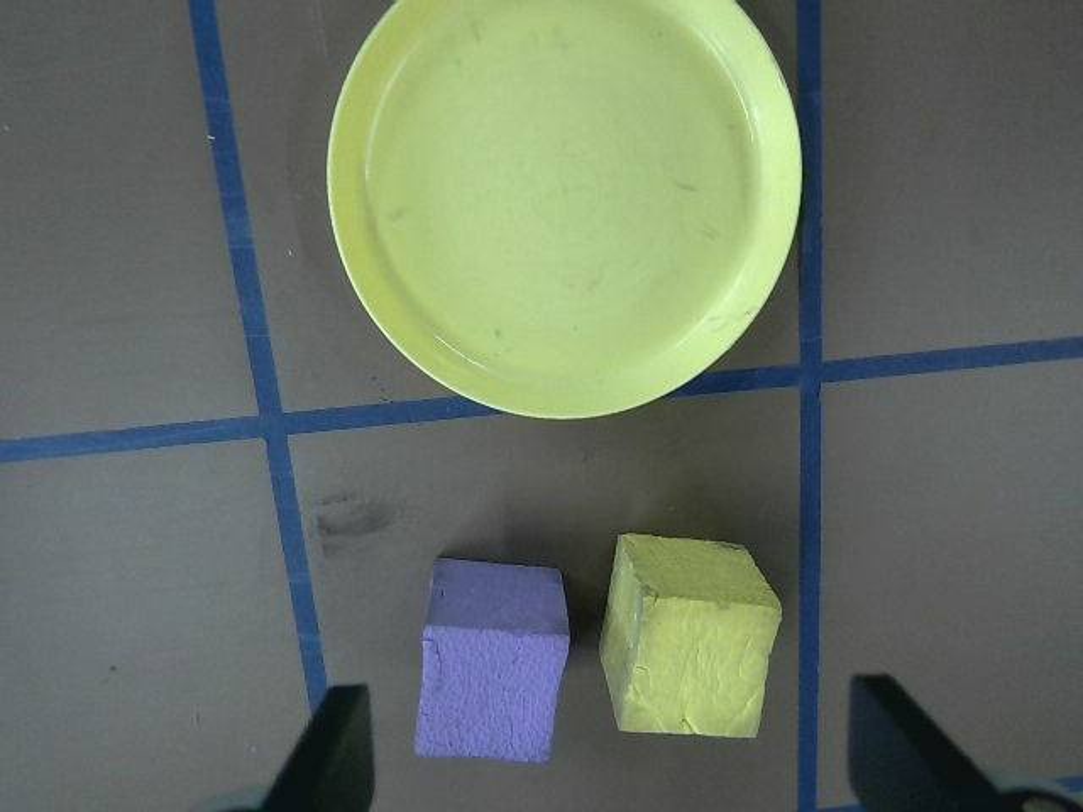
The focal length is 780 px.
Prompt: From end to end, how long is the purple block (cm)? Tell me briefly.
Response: Estimated 7.9 cm.

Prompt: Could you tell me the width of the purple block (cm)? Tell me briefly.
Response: That'd be about 5.4 cm.

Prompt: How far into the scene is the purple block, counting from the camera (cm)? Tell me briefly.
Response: Roughly 30.3 cm from the viewpoint.

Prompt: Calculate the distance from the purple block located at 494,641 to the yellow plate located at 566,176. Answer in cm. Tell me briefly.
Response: About 18.8 cm.

